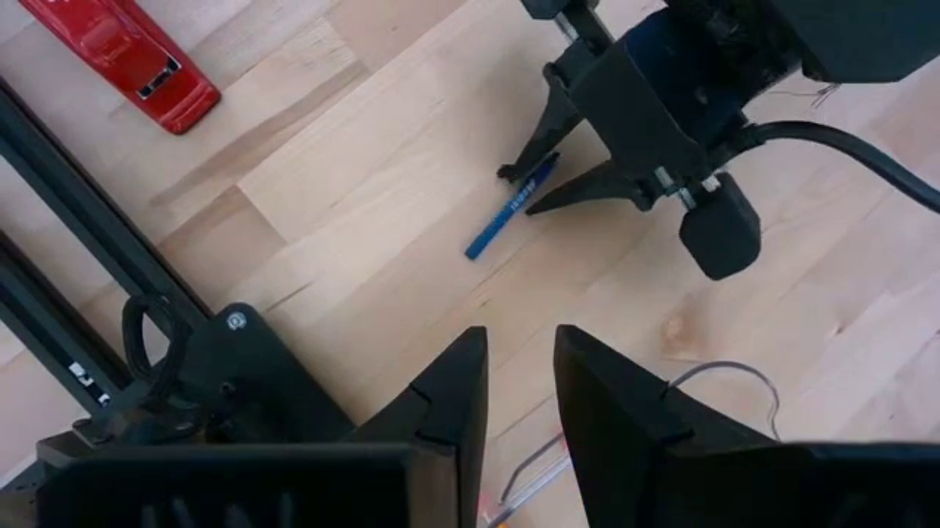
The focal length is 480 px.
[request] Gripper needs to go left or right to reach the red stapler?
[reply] Left
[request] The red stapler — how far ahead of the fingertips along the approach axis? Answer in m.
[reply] Approximately 0.155 m
